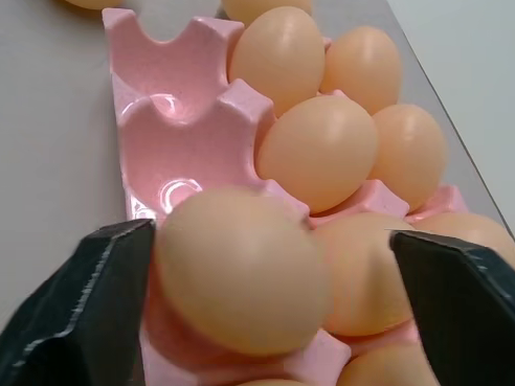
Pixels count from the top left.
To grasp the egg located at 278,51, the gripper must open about 0.04 meters.
